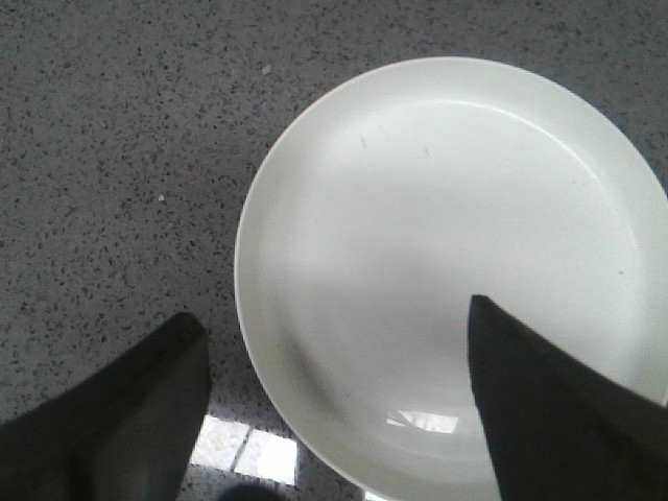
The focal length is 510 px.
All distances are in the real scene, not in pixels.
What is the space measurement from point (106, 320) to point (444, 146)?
17.1 centimetres

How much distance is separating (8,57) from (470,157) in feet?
0.76

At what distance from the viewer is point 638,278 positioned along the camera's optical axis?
0.22 meters

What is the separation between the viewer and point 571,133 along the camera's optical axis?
0.766 ft

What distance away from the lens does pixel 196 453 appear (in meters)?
0.21

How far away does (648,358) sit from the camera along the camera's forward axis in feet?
0.69

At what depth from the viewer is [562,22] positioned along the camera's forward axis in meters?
0.26

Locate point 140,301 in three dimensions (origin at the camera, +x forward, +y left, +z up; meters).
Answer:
(0.227, 0.086, -0.033)

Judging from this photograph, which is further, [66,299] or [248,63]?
[248,63]

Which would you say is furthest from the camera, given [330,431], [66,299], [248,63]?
[248,63]

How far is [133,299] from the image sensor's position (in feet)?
0.74

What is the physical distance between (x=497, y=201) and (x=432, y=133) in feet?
0.14

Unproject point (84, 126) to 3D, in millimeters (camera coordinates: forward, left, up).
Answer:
(246, 120, 48)

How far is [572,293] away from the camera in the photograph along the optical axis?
8.87 inches

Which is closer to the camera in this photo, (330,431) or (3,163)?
(330,431)

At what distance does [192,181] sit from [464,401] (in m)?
0.15

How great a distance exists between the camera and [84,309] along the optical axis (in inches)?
8.89

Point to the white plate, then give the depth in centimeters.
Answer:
(450, 261), 22.9 centimeters
